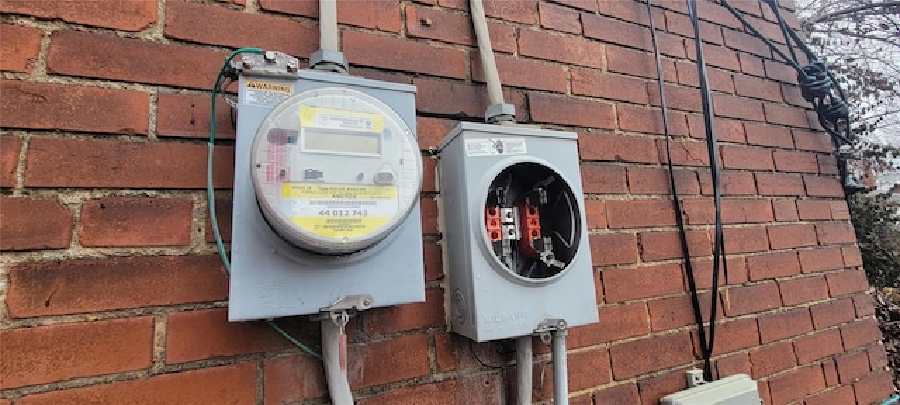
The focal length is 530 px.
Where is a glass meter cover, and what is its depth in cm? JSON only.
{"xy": [335, 170], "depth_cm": 52.9}
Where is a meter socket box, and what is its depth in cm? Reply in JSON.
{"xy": [324, 194], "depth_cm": 52.0}
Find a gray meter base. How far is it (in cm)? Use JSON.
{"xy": [298, 267], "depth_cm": 53.7}
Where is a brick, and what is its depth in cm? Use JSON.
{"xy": [114, 284], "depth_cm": 53.1}
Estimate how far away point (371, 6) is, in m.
0.716
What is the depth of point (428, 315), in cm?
66.0
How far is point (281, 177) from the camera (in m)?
0.509
